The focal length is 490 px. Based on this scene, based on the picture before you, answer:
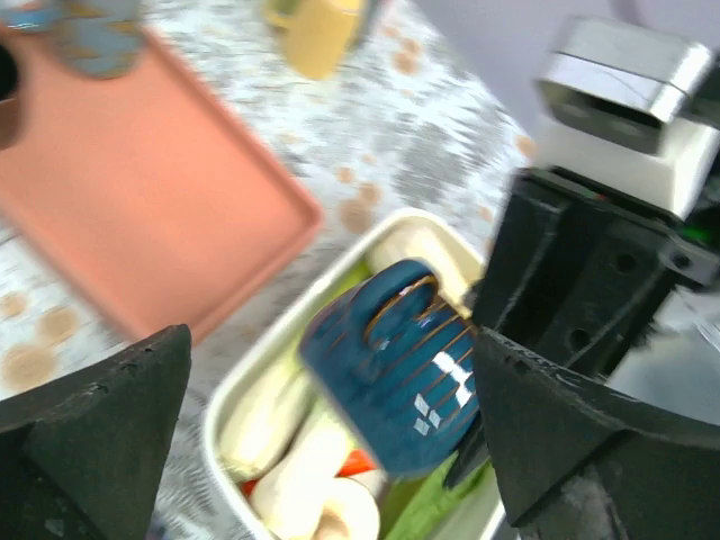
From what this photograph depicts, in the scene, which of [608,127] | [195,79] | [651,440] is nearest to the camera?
[651,440]

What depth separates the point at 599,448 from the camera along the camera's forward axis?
3.06 inches

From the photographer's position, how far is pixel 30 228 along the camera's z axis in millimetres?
380

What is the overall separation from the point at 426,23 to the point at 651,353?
632mm

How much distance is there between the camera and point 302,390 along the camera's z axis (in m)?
0.445

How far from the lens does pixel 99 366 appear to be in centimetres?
10.4

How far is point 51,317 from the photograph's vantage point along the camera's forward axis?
1.312 ft

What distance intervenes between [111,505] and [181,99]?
49.4 cm

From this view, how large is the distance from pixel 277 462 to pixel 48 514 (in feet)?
1.181

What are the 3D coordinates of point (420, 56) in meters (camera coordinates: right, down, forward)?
(0.090, -0.323, 0.739)

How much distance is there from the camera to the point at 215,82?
0.552m

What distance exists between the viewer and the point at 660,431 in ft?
0.235

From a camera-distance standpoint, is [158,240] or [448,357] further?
[158,240]

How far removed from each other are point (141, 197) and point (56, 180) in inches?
2.86

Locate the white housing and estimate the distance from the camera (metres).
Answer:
[624, 167], 0.180 metres

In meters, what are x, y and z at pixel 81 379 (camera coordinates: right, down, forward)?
(-0.057, 0.022, 0.095)

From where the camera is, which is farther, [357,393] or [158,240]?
[158,240]

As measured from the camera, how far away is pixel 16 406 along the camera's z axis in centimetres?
8.1
